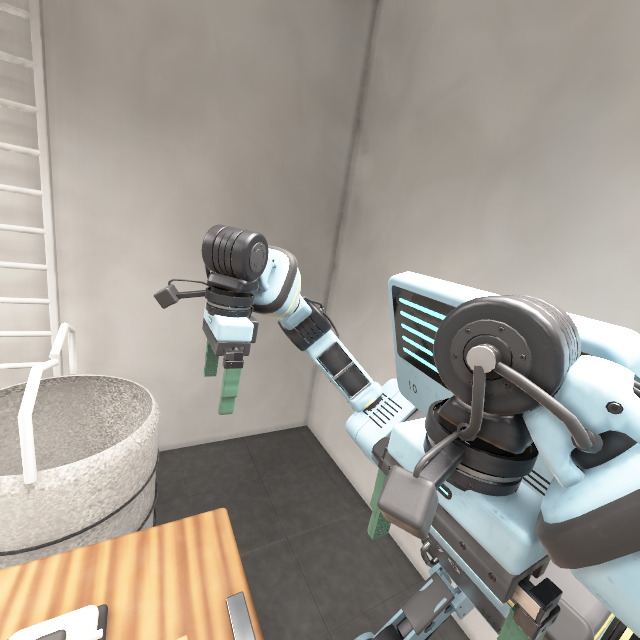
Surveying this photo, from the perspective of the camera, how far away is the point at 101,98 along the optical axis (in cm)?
132.3

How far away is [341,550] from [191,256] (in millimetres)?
1637

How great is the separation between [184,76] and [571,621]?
6.583 ft

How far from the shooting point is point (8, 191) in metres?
1.208

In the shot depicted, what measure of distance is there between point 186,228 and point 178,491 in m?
1.377

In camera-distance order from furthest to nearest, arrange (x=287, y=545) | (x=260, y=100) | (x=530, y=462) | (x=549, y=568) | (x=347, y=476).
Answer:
1. (x=347, y=476)
2. (x=260, y=100)
3. (x=287, y=545)
4. (x=549, y=568)
5. (x=530, y=462)

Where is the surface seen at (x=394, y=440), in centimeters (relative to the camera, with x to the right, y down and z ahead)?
(6.1, 9.8, 25.6)

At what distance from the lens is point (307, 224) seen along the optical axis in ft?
6.323

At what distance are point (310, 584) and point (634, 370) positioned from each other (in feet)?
5.101

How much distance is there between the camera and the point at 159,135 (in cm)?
145.3

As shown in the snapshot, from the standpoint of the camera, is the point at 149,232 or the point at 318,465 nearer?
the point at 149,232

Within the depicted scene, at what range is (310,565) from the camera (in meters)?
1.397

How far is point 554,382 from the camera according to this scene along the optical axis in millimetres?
158

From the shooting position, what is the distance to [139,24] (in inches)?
51.59

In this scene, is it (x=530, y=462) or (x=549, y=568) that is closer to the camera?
(x=530, y=462)

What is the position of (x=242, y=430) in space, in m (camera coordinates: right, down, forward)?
(-0.530, 0.755, 2.151)

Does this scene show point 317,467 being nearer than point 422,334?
No

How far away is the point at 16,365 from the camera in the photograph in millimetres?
1378

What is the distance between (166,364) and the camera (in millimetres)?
1778

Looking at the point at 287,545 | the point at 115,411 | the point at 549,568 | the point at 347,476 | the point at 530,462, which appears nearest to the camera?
the point at 530,462

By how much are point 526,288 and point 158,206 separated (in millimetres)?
1617

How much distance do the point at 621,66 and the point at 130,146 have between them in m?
1.761

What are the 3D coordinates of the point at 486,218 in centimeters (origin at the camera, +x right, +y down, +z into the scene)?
(62.2, -37.9, 117.7)
